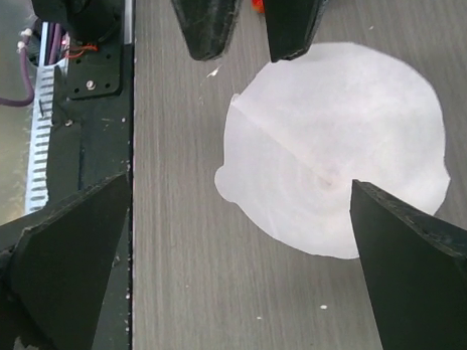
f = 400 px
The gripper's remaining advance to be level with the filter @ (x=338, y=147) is 0.040 metres.
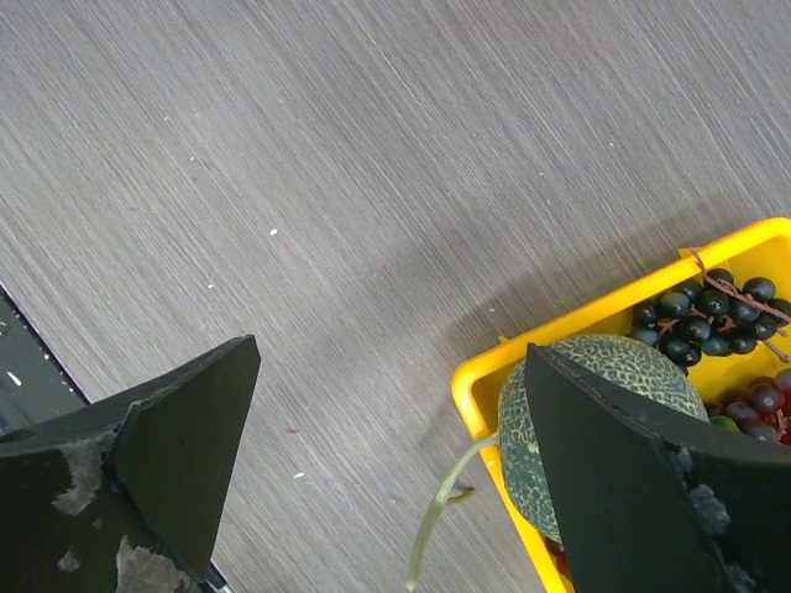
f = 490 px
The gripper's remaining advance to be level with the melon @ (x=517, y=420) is 0.031 metres.
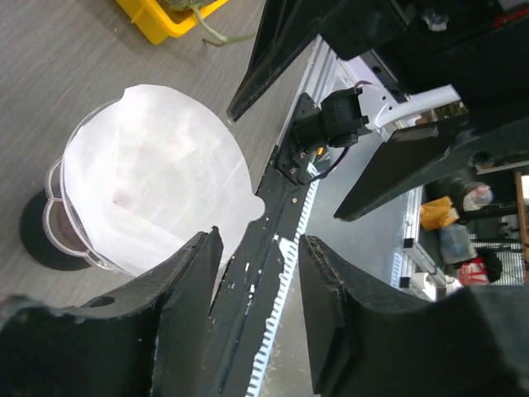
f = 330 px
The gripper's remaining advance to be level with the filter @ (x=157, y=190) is 0.073 metres.
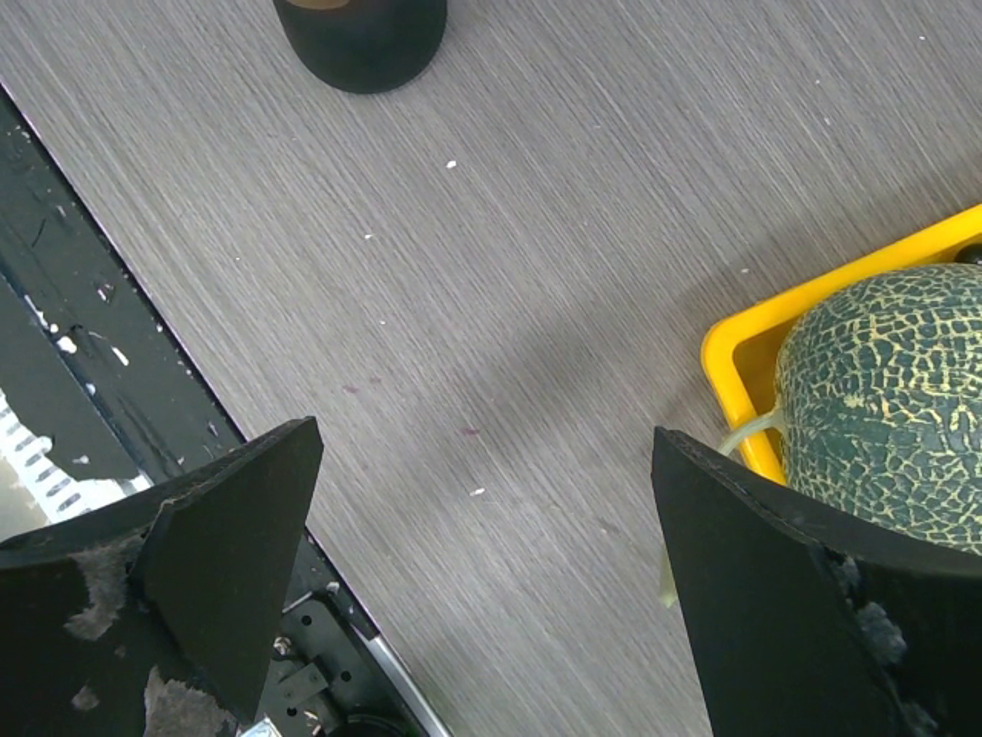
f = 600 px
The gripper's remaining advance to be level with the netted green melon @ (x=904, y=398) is 0.036 metres.
